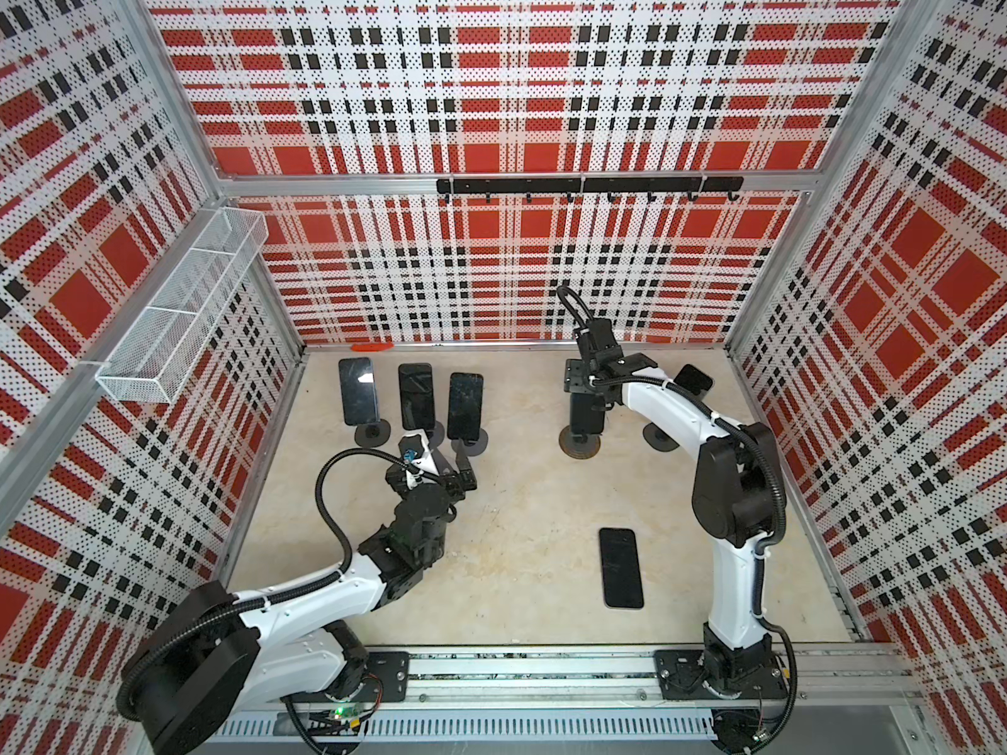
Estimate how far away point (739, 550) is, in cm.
56.6
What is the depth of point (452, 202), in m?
0.97
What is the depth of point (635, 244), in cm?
105.5
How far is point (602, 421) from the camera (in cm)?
97.9
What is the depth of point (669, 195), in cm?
95.4
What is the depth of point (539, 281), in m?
1.14
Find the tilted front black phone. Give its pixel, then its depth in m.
(622, 580), 0.843 m
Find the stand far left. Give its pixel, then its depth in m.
(369, 435), 1.052 m
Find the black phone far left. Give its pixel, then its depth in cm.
(352, 372), 99.2 cm
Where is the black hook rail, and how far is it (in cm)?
(691, 185), 89.4 cm
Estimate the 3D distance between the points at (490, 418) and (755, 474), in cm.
61.8
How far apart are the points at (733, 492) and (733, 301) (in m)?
0.79
